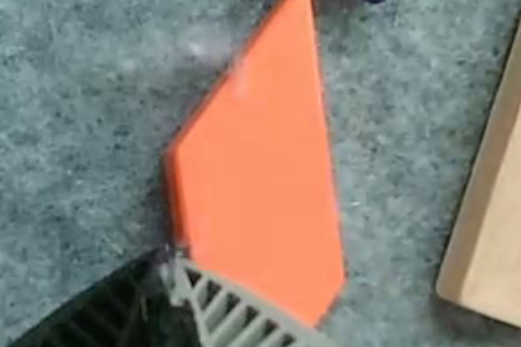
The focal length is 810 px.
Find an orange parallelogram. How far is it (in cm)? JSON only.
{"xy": [256, 165], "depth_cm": 12.1}
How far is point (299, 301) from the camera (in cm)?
12.4
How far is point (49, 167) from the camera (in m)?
0.12
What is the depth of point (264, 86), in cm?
12.1
